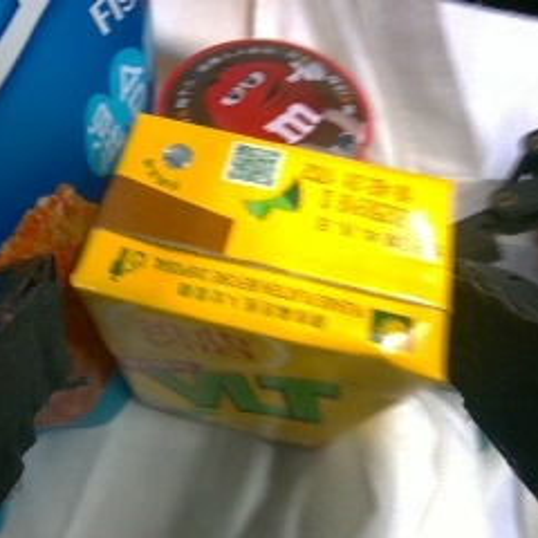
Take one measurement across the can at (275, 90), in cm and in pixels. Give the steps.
Real size ≈ 6.0 cm
Edges: (176, 70), (369, 110)
Size in pixels = sqrt((369 - 176)^2 + (110 - 70)^2) = 197 px
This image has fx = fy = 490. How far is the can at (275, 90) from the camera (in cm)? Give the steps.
Distance = focal length * real size / size in pixels = 490 * 6.0 / 197 = 14.9 cm
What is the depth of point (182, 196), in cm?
9.0
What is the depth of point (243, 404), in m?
0.128
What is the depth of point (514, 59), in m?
0.252
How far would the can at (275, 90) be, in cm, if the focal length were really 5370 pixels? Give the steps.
Distance = focal length * real size / size in pixels = 5370 * 6.0 / 197 = 163.6 cm
